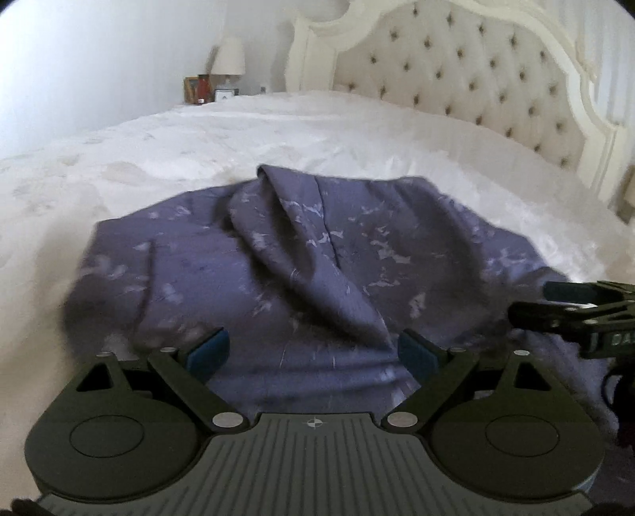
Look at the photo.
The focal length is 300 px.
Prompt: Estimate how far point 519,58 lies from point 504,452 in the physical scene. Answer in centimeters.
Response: Roughly 143.5 cm

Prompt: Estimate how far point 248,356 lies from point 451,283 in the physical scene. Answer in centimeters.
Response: Roughly 16.4 cm

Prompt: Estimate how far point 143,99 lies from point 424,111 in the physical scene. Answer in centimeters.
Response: Roughly 139.0 cm

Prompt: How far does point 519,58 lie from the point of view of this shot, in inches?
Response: Roughly 31.3 in

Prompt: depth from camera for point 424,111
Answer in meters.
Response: Roughly 1.106 m

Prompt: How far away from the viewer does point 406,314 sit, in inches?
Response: Roughly 7.9 in

